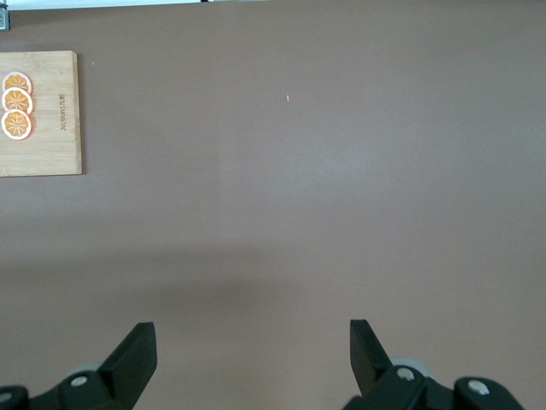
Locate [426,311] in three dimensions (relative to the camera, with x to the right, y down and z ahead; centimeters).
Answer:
(30.4, 21.0, 65.8)

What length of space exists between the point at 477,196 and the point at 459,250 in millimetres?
112

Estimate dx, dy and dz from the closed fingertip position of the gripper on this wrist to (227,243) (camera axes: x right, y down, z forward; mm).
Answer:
(-84, 15, 495)

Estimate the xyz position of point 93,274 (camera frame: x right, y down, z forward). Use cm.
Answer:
(-36.9, 13.8, 66.6)

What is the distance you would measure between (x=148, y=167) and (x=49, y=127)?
20.3 cm

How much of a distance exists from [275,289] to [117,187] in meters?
0.38

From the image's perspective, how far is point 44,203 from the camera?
661 mm

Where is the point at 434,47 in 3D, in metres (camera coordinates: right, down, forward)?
(0.311, -0.310, 0.639)

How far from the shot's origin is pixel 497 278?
653mm

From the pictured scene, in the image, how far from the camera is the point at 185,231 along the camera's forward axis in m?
0.66

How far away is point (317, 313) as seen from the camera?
0.66 meters

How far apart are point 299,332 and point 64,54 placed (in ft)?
2.35

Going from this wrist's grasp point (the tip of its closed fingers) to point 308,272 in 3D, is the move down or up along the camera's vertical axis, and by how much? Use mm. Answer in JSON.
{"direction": "down", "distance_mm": 71}

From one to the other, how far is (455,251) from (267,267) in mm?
375

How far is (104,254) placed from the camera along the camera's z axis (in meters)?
0.66

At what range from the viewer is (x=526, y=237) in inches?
25.55

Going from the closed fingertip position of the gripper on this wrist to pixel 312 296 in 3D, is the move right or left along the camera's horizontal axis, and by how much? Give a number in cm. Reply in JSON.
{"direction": "right", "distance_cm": 8.6}

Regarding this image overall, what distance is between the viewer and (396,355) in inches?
26.04

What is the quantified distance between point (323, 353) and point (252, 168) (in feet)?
1.30

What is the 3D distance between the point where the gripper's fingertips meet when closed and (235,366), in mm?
575

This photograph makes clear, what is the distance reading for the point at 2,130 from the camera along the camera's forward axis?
63.5 centimetres

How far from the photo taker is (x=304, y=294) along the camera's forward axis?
2.166 ft
